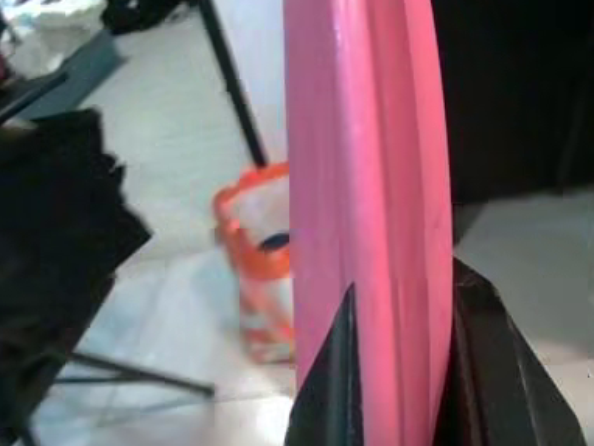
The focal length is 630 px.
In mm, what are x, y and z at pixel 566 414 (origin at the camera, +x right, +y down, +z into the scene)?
(30, 22, 70)

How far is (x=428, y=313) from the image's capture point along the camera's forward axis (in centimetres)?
7.2

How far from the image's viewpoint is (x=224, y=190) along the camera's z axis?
1.128m

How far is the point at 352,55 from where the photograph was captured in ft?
0.205

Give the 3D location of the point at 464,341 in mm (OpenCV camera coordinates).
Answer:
(21, 15, 77)

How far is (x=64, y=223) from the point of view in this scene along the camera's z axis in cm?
88.9

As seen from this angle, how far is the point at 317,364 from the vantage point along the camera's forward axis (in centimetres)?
7.4

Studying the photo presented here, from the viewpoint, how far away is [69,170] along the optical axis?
0.897m

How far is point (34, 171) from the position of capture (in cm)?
86.4

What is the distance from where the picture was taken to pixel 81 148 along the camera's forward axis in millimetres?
913

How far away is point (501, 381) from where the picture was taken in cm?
7.3

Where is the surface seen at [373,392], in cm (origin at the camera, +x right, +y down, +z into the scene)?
(0.8, 1.7, 6.5)
